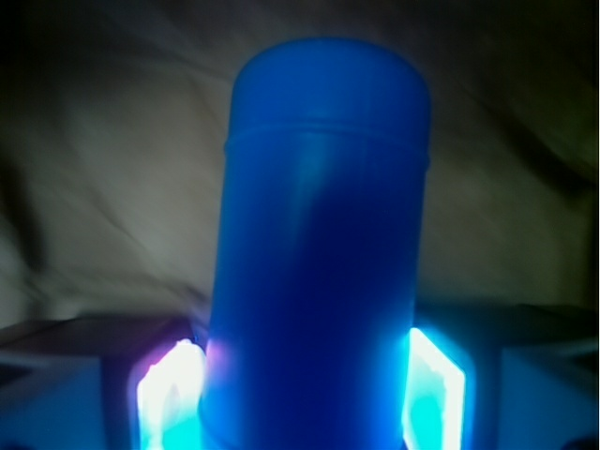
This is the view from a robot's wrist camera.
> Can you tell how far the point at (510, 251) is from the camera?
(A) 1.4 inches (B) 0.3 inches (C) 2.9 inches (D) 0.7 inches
C
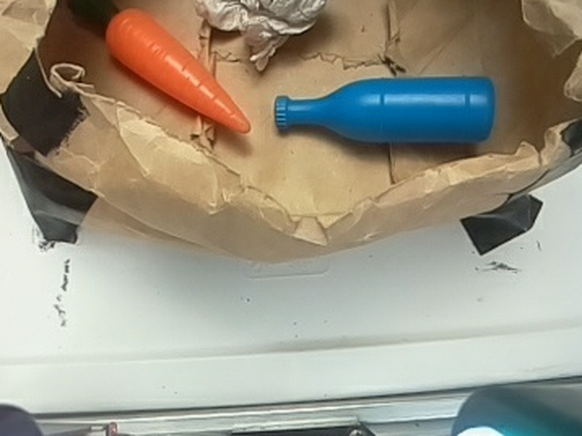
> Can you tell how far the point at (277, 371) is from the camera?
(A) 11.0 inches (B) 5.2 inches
A
